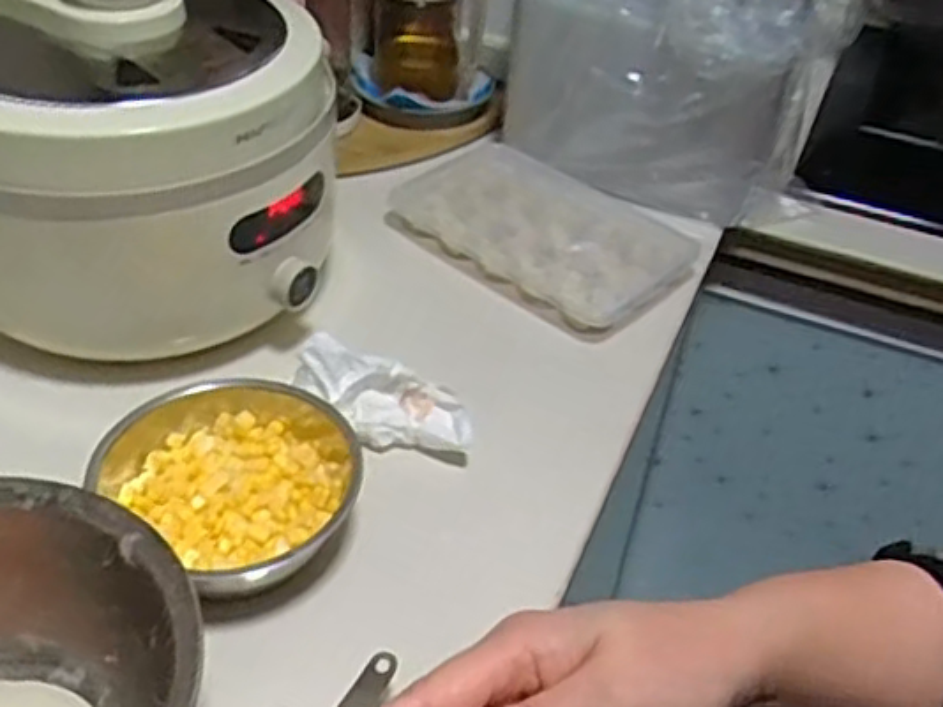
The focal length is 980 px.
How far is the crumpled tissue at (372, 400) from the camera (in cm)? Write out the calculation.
Opposite edges: (299, 353), (466, 452)
Actual span: about 12.0 cm
Span in pixels = sqrt((466 - 299)^2 + (452 - 353)^2) = 194 px
Depth = focal length * actual span / span in pixels = 980 * 12.0 / 194 = 60.6 cm
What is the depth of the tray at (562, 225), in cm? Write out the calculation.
Opposite edges: (428, 169), (657, 298)
Actual span: about 20.7 cm
Span in pixels = sqrt((657 - 428)^2 + (298 - 169)^2) = 263 px
Depth = focal length * actual span / span in pixels = 980 * 20.7 / 263 = 77.1 cm
